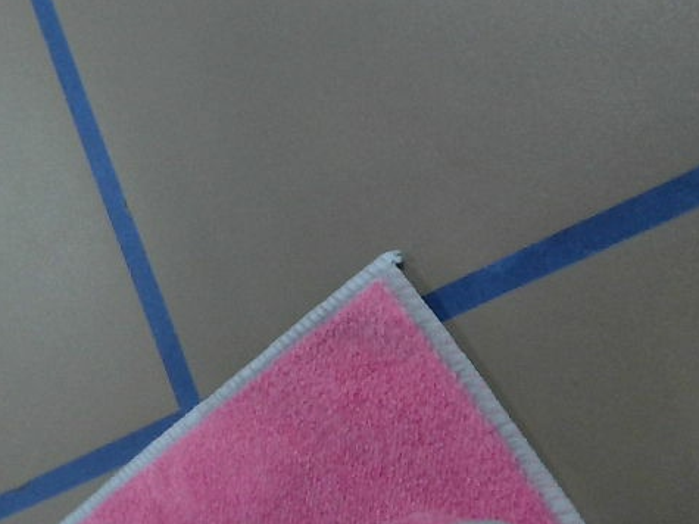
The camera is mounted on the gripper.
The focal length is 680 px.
1. Please tell me the depth of the spot at column 598, row 483 as seen from the camera. Answer in m. No need to be exact.
That's 0.20 metres.
2. which of the spot at column 159, row 306 and the spot at column 562, row 149 does the camera see from farther away
The more distant is the spot at column 159, row 306.
3. Which is the far one, the spot at column 289, row 200 or the spot at column 3, row 130?
That would be the spot at column 3, row 130.
4. Find the distance between the spot at column 312, row 50 and the camera. Answer in m. No need to be exact.
Roughly 0.23 metres.
5. Find the depth of the spot at column 303, row 517. Answer in m. No need to be exact.
0.24 metres, roughly.
